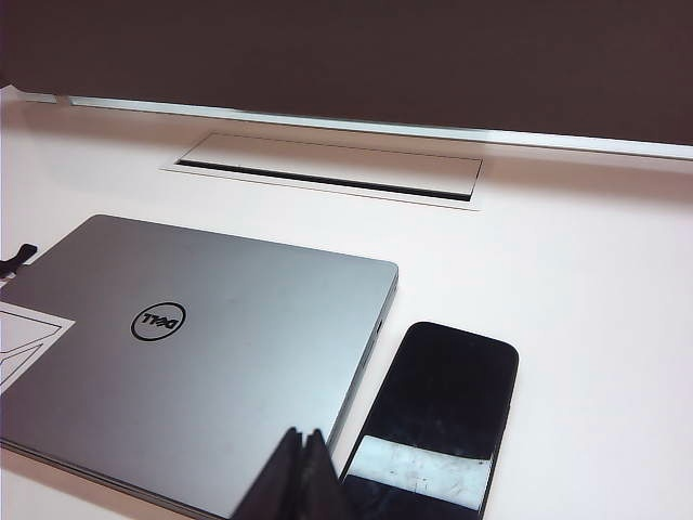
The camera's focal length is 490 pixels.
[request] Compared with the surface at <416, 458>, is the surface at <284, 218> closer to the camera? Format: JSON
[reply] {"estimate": false}
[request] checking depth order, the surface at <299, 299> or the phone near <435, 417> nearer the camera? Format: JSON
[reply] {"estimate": "phone near <435, 417>"}
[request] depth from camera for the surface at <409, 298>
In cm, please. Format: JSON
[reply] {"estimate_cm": 40.9}
